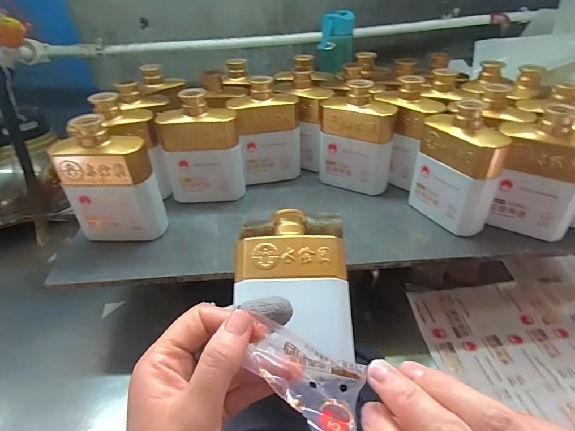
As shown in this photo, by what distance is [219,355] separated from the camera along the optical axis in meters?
0.188

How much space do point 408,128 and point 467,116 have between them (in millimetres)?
107

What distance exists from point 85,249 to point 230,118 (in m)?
0.273

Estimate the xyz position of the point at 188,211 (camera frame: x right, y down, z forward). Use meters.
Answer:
(-0.155, -0.006, 0.578)

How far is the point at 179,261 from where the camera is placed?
0.486 m

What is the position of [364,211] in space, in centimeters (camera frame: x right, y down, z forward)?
(12.1, -0.7, 57.0)

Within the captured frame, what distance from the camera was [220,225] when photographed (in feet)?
1.769

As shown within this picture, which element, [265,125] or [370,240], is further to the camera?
[265,125]

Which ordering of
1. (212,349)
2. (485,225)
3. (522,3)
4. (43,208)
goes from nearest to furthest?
(212,349), (485,225), (43,208), (522,3)

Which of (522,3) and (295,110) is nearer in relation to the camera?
(295,110)

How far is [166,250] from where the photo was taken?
508mm

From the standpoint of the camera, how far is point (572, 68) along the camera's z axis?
2.646 feet

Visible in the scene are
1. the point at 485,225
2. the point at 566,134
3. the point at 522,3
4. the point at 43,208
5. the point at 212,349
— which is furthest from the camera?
the point at 522,3

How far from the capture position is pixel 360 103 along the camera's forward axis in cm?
53.7

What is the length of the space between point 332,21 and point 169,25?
1.401ft

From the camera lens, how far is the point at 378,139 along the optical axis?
0.533 m

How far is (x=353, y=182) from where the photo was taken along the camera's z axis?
1.955 feet

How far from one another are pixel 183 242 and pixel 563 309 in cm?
57.3

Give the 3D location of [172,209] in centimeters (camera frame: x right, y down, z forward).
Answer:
(-18.0, -0.9, 57.9)

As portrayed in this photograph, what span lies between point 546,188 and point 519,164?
4.6 centimetres

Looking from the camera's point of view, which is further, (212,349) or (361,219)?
(361,219)

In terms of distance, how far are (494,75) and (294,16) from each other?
0.507 meters

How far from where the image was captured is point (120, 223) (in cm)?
50.3
